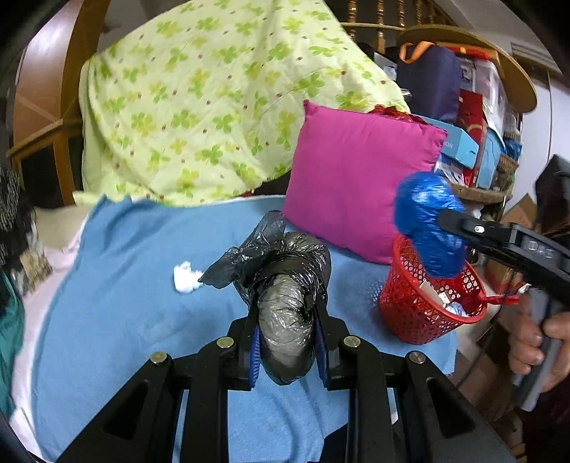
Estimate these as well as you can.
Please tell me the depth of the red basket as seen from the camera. 314 mm
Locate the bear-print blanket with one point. There isn't a bear-print blanket in this view.
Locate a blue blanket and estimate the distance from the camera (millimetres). column 124, row 320, 319 mm
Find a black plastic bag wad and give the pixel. column 285, row 299
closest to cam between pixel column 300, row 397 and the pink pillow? Pixel column 300, row 397
